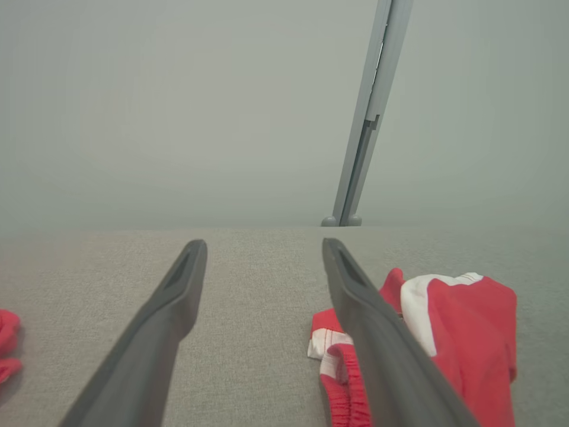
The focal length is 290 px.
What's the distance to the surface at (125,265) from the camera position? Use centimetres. About 32.7 cm
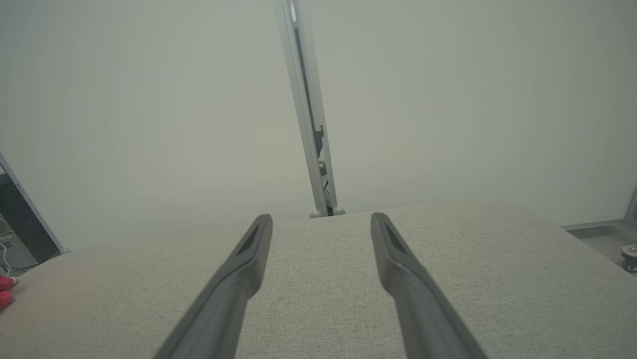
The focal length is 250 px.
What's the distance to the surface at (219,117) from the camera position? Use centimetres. About 69.2 cm
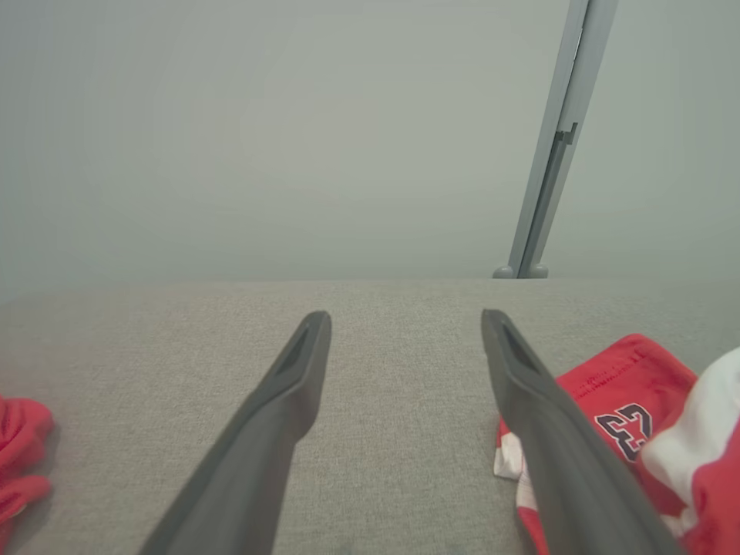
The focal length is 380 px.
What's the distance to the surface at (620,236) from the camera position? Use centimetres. About 70.7 cm
